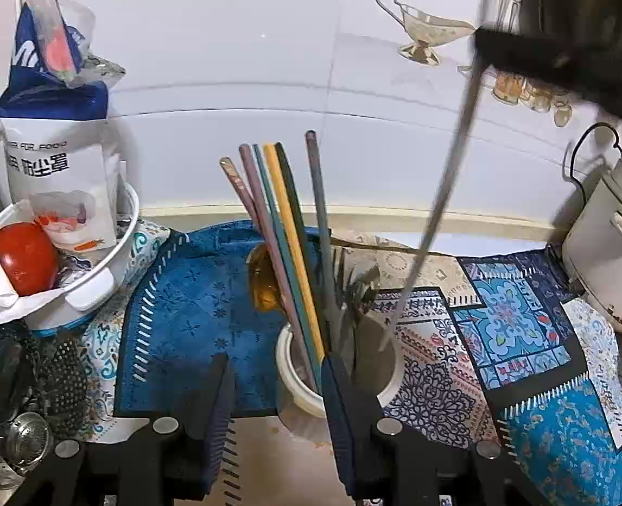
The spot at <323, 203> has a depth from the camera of 0.216 meters.
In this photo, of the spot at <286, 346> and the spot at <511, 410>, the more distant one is the spot at <511, 410>.
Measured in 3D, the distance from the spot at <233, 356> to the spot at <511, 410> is 0.320 meters.
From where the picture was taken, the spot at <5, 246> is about 0.188 meters away.
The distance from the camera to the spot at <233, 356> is 0.310 meters.
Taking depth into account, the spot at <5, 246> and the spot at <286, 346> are 0.248 meters apart.
